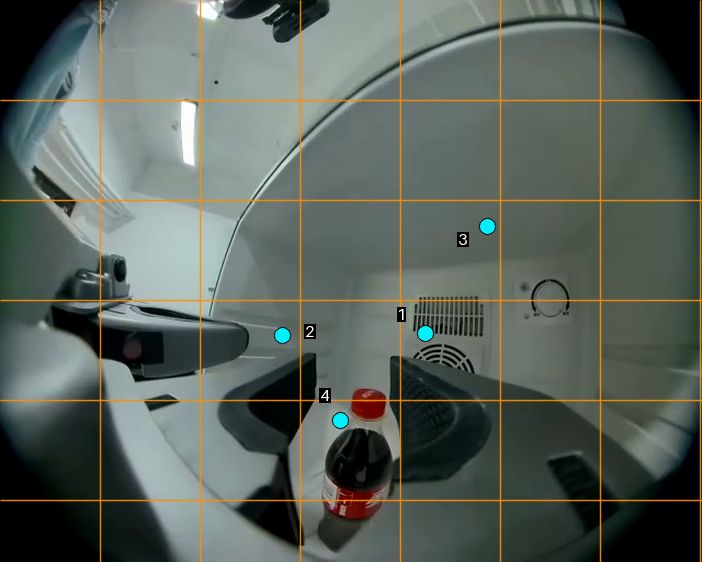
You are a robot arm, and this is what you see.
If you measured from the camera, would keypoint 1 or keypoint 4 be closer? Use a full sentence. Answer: When keypoint 1 and keypoint 4 are compared by distance to the camera, the closer is keypoint 1.
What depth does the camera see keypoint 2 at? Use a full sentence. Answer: In this image, the depth of keypoint 2 is roughly 0.204 metres.
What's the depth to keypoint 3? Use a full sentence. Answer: Keypoint 3 sits 0.107 metres from the camera.
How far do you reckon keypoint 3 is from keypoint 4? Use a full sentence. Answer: The Euclidean distance from keypoint 3 to keypoint 4 measures 0.337 metres.
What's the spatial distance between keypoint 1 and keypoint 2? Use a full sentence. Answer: Keypoint 1 and keypoint 2 sit about 0.184 metres from each other.
